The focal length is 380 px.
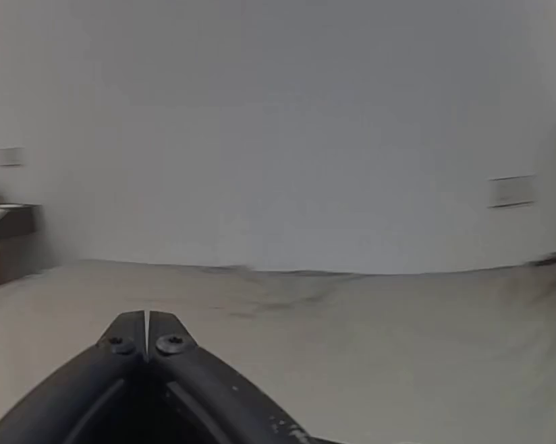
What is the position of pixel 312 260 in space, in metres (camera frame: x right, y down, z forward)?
(0.127, 0.138, 1.394)

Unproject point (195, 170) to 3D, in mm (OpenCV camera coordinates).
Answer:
(-312, -196, 1426)

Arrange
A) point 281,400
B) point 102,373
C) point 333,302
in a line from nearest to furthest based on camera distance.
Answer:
point 102,373, point 281,400, point 333,302

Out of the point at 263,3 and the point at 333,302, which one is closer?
the point at 333,302

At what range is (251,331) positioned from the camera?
0.94 meters

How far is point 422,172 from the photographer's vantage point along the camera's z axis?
4.192ft

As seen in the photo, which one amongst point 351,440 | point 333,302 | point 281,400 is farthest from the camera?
point 333,302

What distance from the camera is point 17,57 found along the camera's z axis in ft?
4.88

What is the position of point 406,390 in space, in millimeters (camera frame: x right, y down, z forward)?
(252, 310, 667)

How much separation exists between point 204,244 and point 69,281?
527 mm

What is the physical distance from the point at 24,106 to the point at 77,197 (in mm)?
575

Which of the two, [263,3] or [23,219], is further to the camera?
[23,219]

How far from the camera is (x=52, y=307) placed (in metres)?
0.99

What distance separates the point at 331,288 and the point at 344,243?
7.74 inches

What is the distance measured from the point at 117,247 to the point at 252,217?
24.04 inches

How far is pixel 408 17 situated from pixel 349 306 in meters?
0.96

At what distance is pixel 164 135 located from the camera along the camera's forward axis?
1422 millimetres

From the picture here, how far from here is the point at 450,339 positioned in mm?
836

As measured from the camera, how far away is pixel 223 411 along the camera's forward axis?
0.233 feet

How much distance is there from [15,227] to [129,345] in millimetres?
1779

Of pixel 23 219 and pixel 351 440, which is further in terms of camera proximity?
pixel 23 219

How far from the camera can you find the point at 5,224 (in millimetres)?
1386

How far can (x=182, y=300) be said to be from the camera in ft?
3.73
